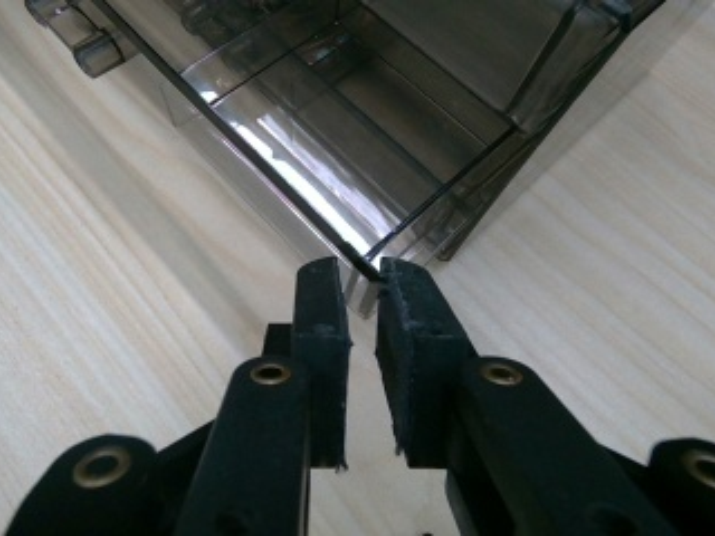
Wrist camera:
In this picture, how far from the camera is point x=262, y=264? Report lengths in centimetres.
16.7 cm
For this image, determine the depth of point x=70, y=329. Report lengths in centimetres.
15.2 cm
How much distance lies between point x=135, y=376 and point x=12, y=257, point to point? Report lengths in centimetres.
6.3 cm
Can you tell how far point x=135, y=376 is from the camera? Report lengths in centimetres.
15.0 cm
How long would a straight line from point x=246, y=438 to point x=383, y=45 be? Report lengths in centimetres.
17.4 cm
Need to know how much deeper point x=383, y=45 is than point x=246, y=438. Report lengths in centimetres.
13.3 cm
